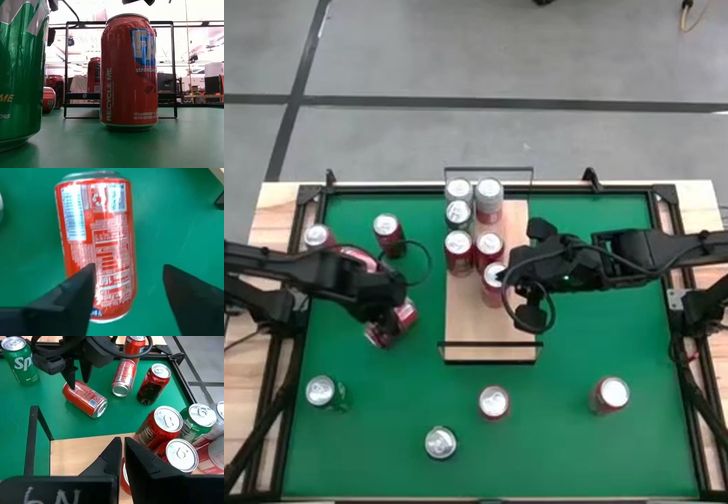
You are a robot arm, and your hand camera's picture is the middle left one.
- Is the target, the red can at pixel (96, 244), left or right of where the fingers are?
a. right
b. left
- b
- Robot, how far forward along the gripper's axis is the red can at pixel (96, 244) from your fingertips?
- 13 millimeters
